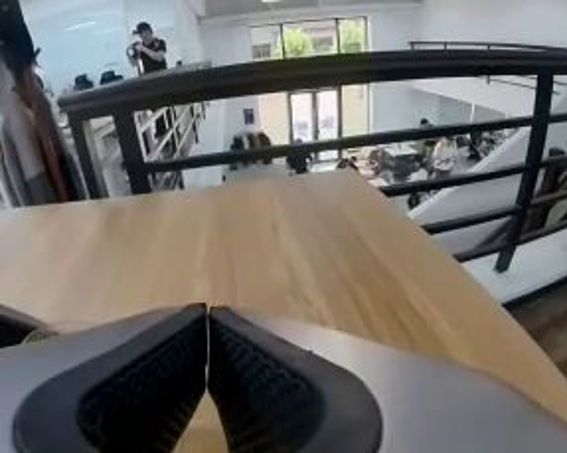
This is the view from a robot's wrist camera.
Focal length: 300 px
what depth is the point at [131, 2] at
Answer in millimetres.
3521 mm
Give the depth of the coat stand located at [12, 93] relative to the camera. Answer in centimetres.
66.4 cm
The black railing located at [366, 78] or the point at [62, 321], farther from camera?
the black railing located at [366, 78]
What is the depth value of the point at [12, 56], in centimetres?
59.0 cm
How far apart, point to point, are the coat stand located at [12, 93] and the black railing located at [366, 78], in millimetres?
1127 mm
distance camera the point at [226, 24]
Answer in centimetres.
559.7 cm
